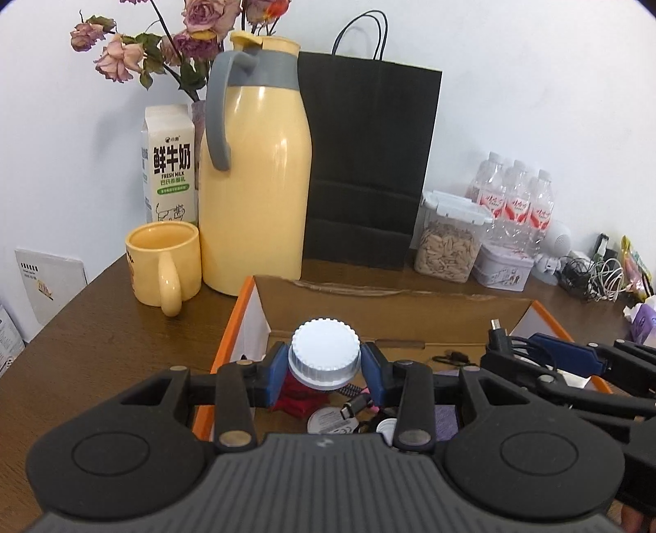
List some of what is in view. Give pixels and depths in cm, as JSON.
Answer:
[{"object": "red flower", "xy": [295, 400], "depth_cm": 21.9}, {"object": "orange cardboard box", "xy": [230, 328], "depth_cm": 21.3}, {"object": "milk carton", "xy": [168, 163], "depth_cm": 38.0}, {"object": "white ribbed cap", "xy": [324, 351], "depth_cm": 14.7}, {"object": "black paper bag", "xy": [369, 163], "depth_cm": 43.5}, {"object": "yellow thermos jug", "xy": [256, 163], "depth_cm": 30.3}]

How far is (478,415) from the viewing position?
0.07 metres

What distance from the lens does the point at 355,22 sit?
1.339 feet

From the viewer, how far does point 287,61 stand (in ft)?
0.93

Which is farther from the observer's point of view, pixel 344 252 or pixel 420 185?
pixel 344 252

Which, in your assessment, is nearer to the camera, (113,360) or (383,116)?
(113,360)

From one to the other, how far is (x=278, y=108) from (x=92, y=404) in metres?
0.35

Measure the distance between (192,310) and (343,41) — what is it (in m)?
0.50

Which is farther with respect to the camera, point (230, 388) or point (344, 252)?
point (344, 252)

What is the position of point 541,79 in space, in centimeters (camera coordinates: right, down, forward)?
(44.6, -40.2, 41.5)

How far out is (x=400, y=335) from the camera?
1.068 ft

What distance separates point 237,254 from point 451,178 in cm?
43.0

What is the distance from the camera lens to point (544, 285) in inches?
21.13

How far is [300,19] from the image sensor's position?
0.41 meters

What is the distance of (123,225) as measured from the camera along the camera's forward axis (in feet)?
2.02

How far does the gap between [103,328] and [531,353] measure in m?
0.41

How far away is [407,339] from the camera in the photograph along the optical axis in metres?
0.33

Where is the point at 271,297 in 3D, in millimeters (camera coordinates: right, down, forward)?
(-53, 22, 295)
